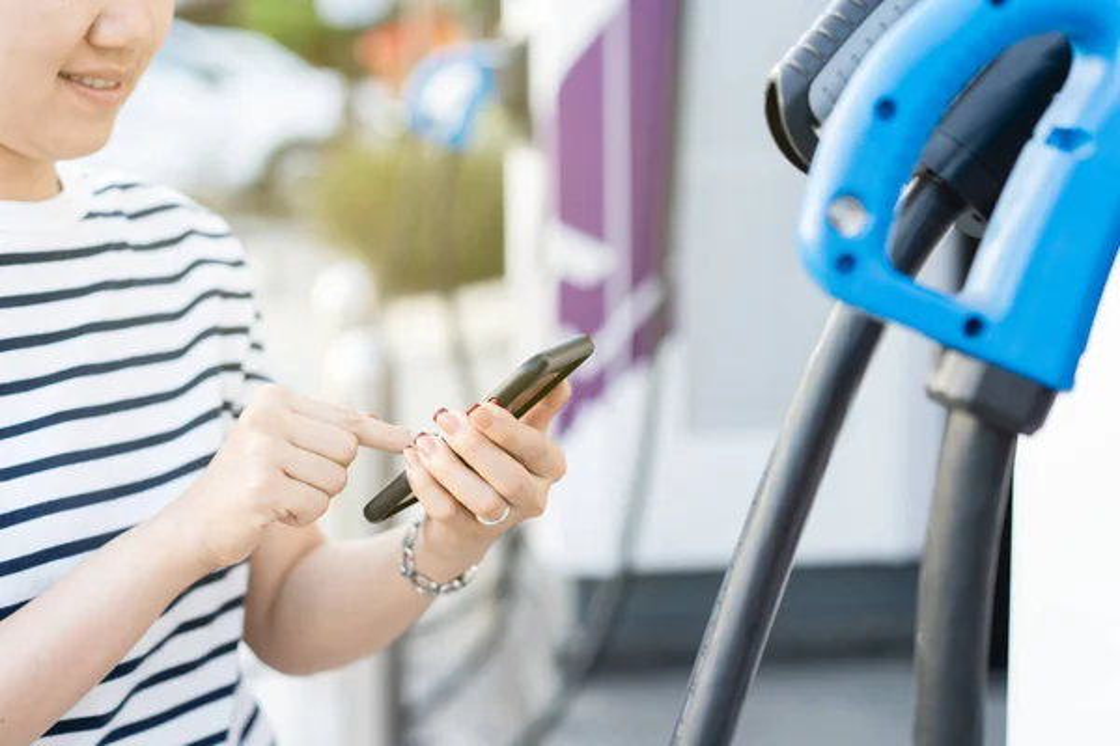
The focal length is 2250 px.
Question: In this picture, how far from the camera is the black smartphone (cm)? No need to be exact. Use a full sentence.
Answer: The black smartphone sits 118 cm from the camera.

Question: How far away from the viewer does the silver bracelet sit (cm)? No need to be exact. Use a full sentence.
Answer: Looking through the camera, the silver bracelet is about 139 cm away.

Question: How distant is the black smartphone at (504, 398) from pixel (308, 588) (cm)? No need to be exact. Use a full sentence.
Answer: In the real scene, pixel (308, 588) and the black smartphone at (504, 398) are separated by 32 cm, point to point.

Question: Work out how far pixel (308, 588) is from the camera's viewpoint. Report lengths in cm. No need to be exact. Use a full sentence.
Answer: The camera sees pixel (308, 588) at a depth of 145 cm.

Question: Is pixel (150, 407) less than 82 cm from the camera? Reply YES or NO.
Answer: NO

